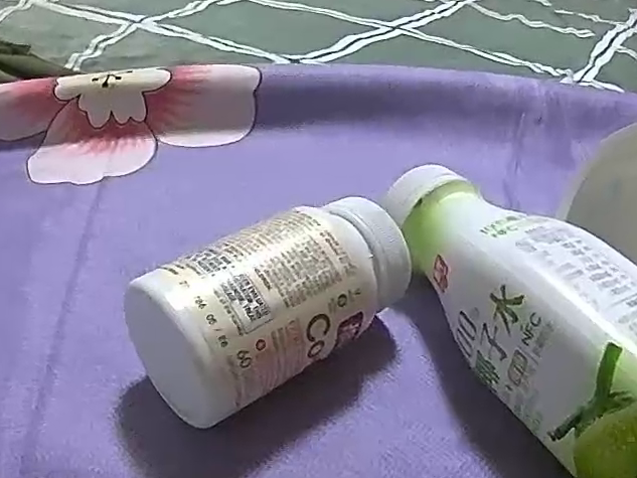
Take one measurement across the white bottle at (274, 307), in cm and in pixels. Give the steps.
Actual size ≈ 4.4 cm
Endpoints: (237, 231), (305, 368)
Size in pixels = √((305 − 237)² + (368 − 231)²) = 153 px
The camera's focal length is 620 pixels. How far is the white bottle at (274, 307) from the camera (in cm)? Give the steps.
Distance = focal length × actual size / size in pixels = 620 × 4.4 / 153 = 17.8 cm
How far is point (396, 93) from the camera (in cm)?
32.0
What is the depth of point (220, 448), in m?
0.18
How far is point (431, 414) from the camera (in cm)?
19.2
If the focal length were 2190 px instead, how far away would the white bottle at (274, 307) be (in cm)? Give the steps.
Distance = focal length × actual size / size in pixels = 2190 × 4.4 / 153 = 63.0 cm
